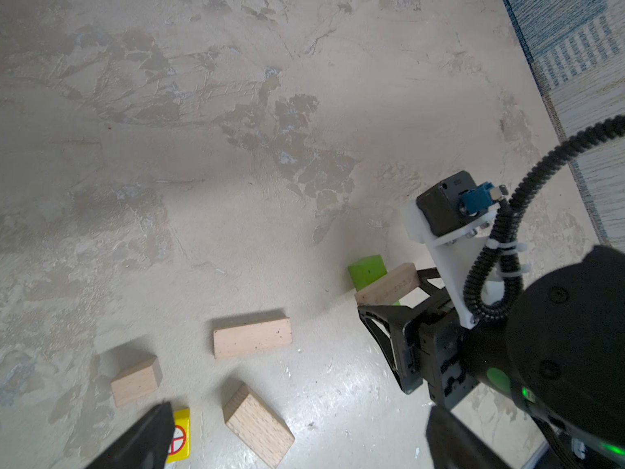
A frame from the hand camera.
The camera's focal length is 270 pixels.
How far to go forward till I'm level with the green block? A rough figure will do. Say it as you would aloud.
nineteen centimetres

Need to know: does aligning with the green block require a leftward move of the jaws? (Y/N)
N

